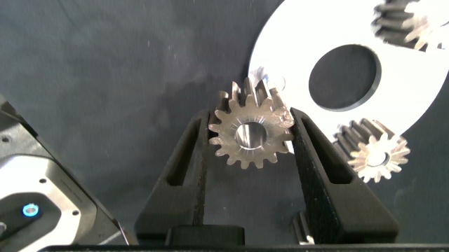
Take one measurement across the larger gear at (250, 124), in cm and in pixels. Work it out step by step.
Physical span: about 3.9 cm
Edge pixels: (215, 112), (291, 139)
Span in pixels = sqrt((291 - 215)^2 + (139 - 112)^2) = 81 px
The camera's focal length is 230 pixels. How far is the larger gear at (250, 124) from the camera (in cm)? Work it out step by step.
Depth = focal length * physical span / span in pixels = 230 * 3.9 / 81 = 11.1 cm
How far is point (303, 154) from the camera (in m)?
0.10
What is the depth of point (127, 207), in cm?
23.8
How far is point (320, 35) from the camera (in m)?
0.15
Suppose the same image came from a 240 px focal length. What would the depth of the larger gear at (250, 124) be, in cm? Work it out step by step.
Depth = focal length * physical span / span in pixels = 240 * 3.9 / 81 = 11.6 cm
